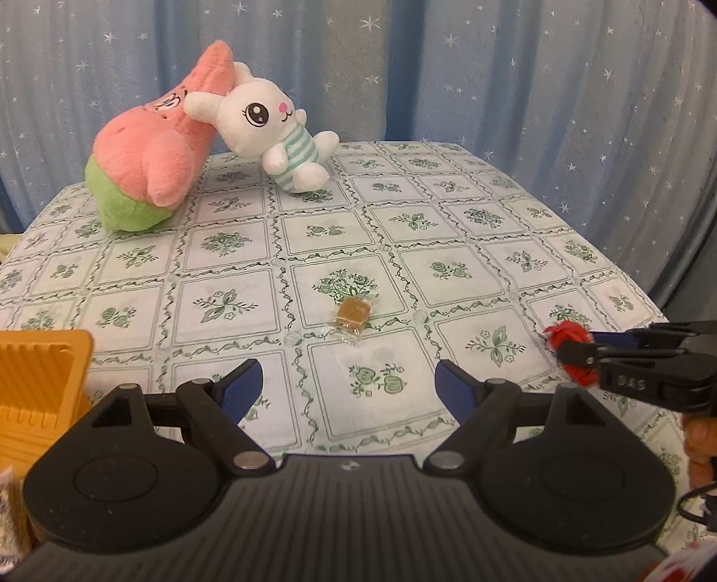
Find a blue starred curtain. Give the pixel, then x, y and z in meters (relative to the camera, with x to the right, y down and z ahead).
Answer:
(493, 67), at (0.301, -0.448, 0.543)

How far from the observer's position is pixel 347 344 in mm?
242

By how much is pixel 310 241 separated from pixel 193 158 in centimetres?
14.8

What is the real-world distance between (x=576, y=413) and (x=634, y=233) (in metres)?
1.187

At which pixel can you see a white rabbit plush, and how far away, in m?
[274,130], 0.343 m

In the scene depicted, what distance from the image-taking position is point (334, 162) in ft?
1.602

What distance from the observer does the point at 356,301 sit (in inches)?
10.14

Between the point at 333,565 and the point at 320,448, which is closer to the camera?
the point at 333,565

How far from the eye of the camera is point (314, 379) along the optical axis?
218 mm

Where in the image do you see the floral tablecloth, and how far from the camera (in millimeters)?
(403,215), 378 millimeters

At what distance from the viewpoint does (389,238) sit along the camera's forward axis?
34.1 centimetres

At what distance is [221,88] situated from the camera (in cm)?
32.2

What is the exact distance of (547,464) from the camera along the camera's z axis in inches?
2.04

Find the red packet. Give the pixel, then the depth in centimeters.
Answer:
(568, 337), 22.7 centimeters

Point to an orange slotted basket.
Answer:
(38, 385)

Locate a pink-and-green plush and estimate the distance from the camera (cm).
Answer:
[148, 157], 26.6 cm

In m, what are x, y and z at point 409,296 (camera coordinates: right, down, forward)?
(0.051, 0.011, 0.281)

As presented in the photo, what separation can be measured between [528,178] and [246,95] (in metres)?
0.693

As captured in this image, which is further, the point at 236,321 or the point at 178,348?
the point at 236,321

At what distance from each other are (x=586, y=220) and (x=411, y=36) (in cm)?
63.2

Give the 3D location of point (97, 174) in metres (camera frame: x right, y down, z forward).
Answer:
(-0.273, -0.118, 0.272)

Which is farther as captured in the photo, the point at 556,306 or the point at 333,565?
the point at 556,306

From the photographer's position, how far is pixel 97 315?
23.9 centimetres
